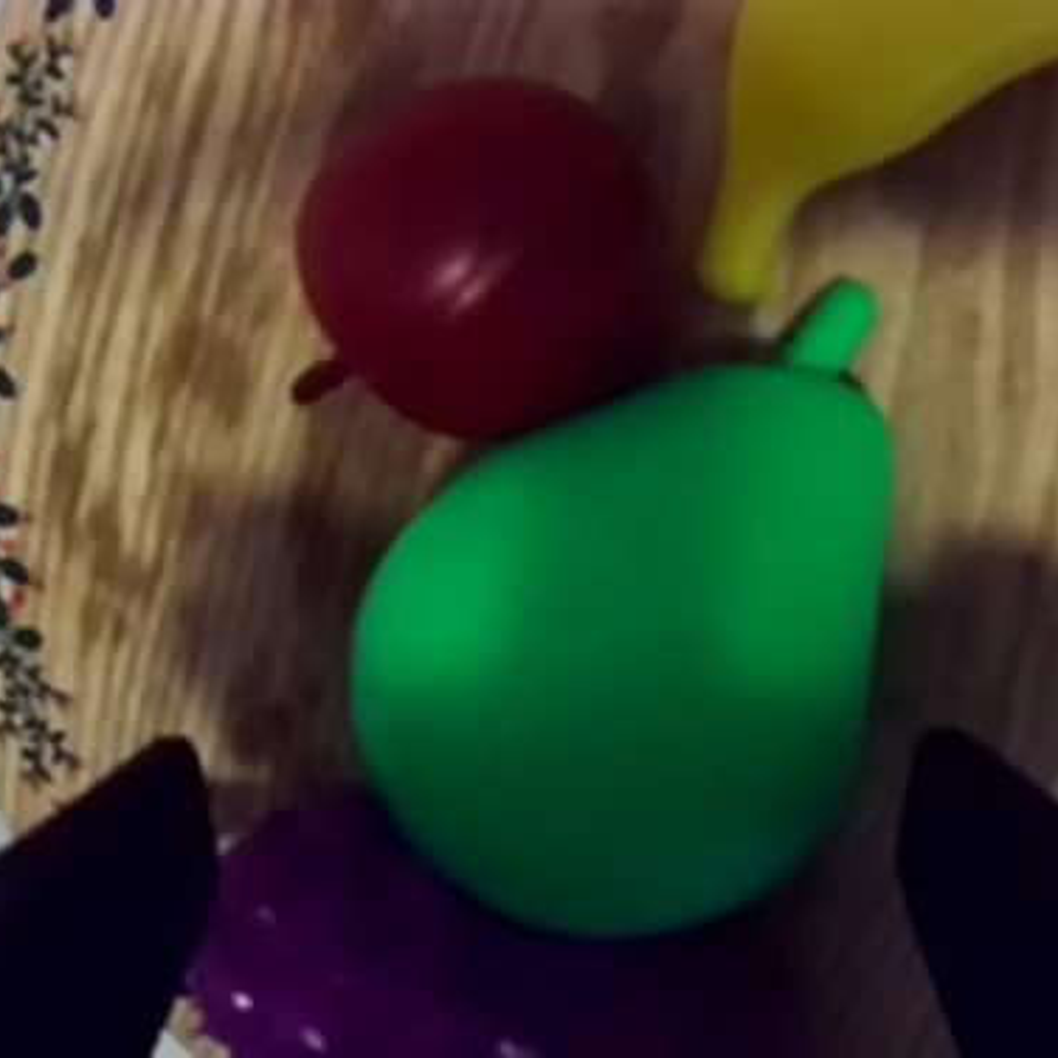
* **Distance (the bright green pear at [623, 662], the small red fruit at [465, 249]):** 5.2 cm
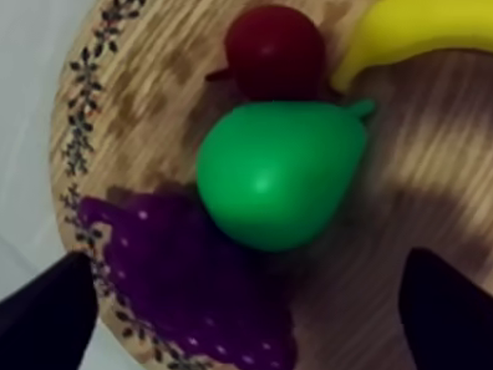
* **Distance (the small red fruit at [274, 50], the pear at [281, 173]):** 5.7 cm
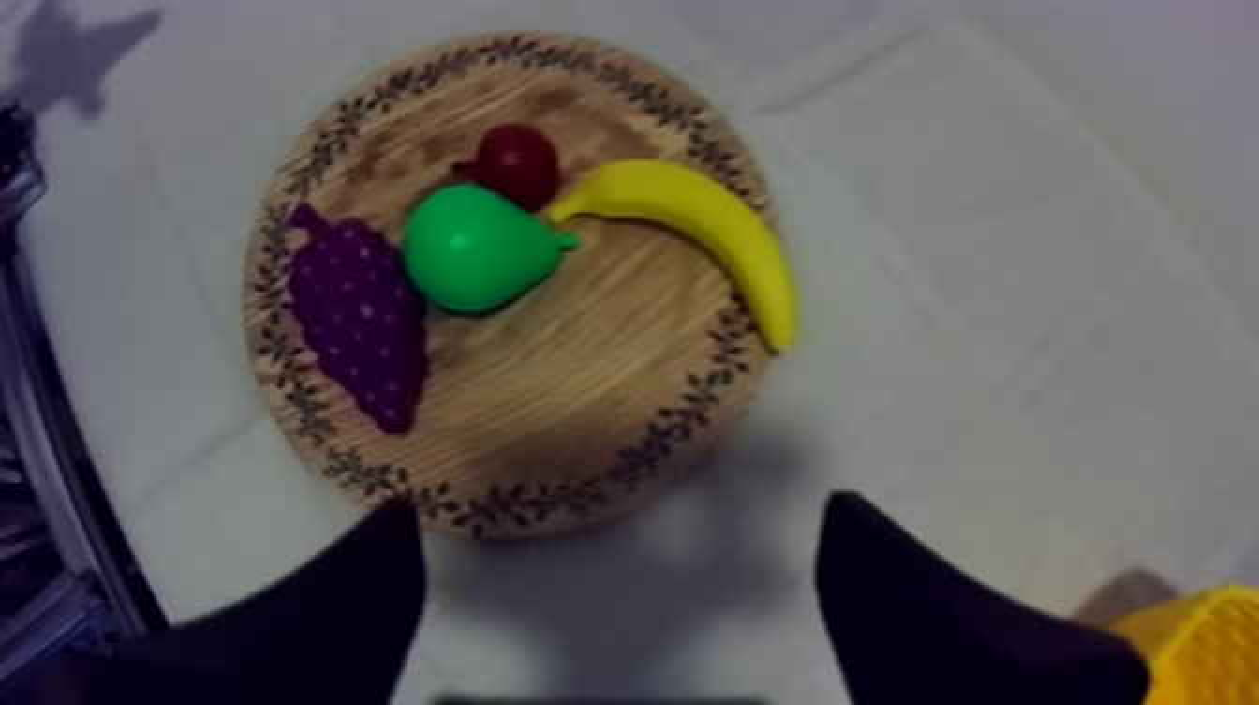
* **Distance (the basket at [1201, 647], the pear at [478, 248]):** 47.5 cm
